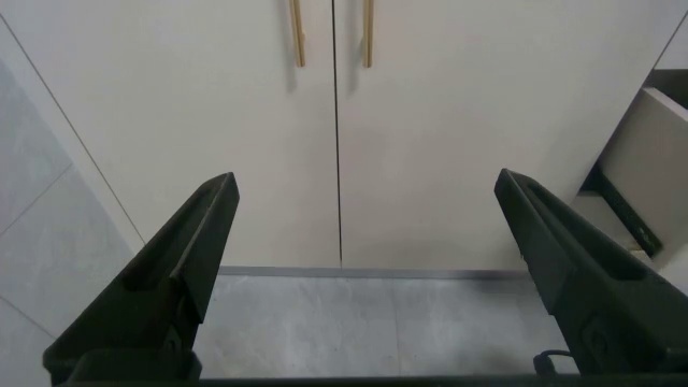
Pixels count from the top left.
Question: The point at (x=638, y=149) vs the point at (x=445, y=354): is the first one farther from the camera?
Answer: No

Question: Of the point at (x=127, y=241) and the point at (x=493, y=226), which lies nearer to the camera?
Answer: point at (x=493, y=226)

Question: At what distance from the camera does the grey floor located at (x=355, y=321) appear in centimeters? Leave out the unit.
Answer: 77.0

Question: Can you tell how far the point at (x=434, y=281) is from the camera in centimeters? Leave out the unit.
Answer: 83.2

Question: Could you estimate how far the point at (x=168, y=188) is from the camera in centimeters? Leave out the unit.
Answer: 64.5

